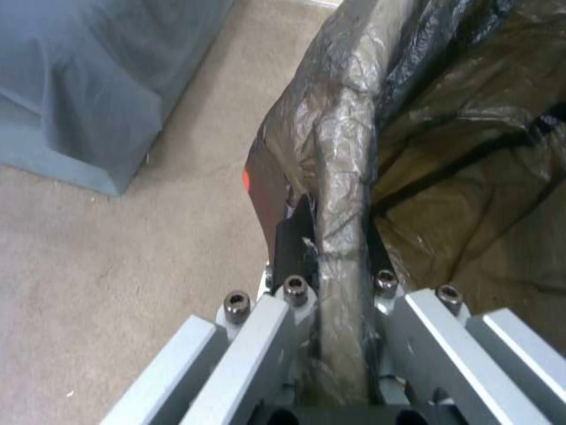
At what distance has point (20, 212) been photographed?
613mm

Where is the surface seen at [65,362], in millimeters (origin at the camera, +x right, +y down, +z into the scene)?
(-368, 188, 486)

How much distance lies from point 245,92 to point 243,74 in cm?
6.8

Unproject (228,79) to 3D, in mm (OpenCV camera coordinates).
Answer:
(-156, -295, 838)

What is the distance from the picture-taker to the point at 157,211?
0.628m

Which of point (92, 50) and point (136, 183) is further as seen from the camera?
point (136, 183)

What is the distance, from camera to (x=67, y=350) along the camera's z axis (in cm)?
49.4

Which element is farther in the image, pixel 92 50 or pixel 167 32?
pixel 167 32

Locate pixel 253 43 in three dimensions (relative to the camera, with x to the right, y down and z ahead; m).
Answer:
(-0.093, -0.413, 0.924)

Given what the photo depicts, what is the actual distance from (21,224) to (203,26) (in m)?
0.536

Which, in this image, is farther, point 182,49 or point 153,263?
point 182,49

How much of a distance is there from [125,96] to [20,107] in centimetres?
20.1

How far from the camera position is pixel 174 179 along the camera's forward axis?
668mm

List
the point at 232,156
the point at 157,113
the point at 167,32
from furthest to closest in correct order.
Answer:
the point at 232,156, the point at 167,32, the point at 157,113

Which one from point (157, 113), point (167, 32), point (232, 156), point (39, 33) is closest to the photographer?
point (39, 33)

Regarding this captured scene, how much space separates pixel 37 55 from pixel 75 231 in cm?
29.2

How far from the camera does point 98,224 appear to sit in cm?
61.0

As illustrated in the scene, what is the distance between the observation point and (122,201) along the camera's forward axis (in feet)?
2.089

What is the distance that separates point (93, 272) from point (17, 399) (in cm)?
17.9

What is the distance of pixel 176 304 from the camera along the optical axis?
0.536m

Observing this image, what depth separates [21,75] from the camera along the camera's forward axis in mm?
417

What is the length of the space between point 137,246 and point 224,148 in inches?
10.42

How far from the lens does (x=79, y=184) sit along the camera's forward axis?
641 millimetres
